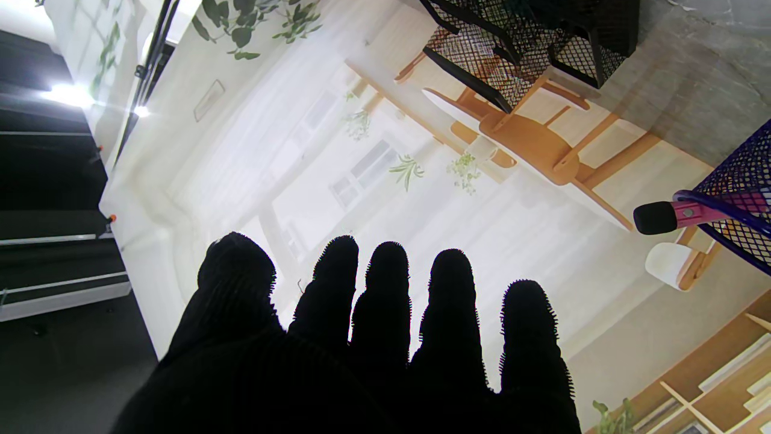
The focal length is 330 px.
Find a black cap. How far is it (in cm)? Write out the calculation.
Pixel: (654, 214)
Edges: (652, 203), (658, 234)
Size in pixels = √((658 − 652)² + (234 − 203)²) = 32 px
Actual size ≈ 1.7 cm
Distance from the camera = focal length × actual size / size in pixels = 330 × 1.7 / 32 = 17.5 cm
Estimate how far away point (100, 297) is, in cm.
274.3
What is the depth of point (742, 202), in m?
0.150
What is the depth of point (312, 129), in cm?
78.7
